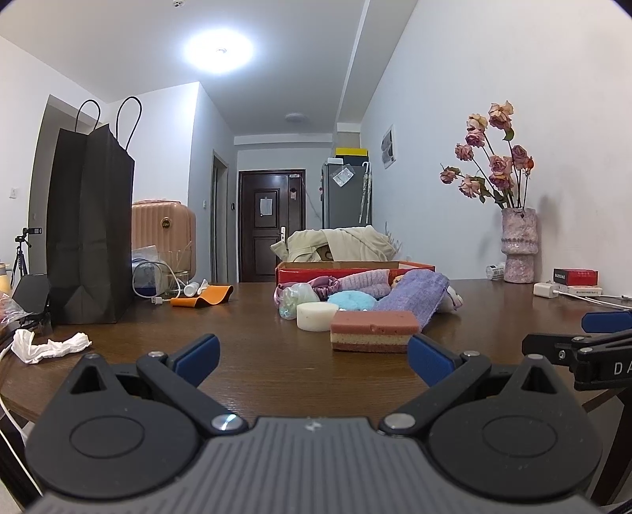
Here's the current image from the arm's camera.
estimated depth of the brown wooden desk seen at 253,356: 0.30 m.
pixel 342,356 depth value: 0.31 m.
pixel 219,97 distance from viewpoint: 3.16 m.
farther object (pixel 313,196 | pixel 231,91): Pixel 313,196.
lens-to-pixel 264,164 distance: 4.94 m.
nearer of pixel 167,309 and pixel 523,235: Pixel 167,309.
distance from the brown wooden desk seen at 253,356 to pixel 342,356: 0.10 m.
dist pixel 219,97 to pixel 231,91: 0.22 m.
